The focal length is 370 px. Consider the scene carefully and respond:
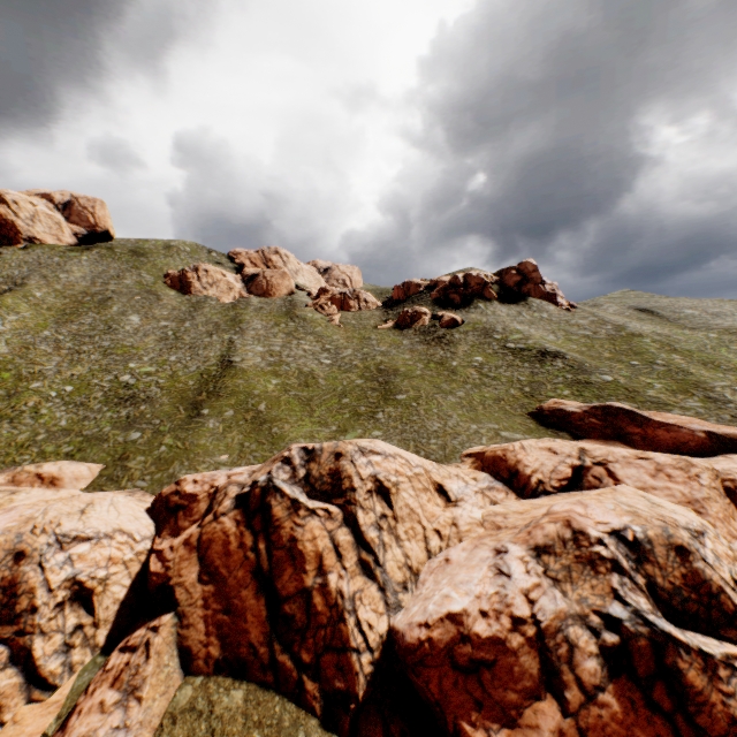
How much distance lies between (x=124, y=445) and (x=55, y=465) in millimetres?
5544

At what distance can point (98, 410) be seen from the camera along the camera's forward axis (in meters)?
39.7

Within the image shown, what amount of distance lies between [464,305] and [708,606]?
52.7m

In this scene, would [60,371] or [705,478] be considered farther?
[60,371]

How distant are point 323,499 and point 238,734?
9892mm

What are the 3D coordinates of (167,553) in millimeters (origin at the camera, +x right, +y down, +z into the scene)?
(-10949, 10070, 20078)

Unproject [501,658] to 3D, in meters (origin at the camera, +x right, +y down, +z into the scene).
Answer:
(5.09, 11.08, 14.09)

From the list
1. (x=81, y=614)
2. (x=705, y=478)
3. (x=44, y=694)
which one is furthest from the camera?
(x=705, y=478)

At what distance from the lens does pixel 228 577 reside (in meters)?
18.7

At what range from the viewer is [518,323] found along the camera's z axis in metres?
58.8

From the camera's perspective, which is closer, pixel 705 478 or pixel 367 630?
pixel 367 630

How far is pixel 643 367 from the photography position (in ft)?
142

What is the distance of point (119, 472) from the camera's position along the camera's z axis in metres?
31.0

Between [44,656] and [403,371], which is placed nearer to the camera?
[44,656]

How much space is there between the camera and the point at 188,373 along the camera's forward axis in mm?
46500

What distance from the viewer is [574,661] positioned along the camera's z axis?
44.9 feet

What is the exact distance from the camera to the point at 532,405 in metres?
38.7

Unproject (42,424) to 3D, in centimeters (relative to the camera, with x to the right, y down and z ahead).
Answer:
(-3308, 566, 3734)

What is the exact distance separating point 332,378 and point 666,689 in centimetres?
3841

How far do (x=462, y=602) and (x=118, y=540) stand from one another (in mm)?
18611

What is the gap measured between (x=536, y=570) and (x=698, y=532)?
8.32 m

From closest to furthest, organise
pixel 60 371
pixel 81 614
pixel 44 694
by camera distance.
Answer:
pixel 44 694
pixel 81 614
pixel 60 371

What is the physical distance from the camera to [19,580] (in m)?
17.3
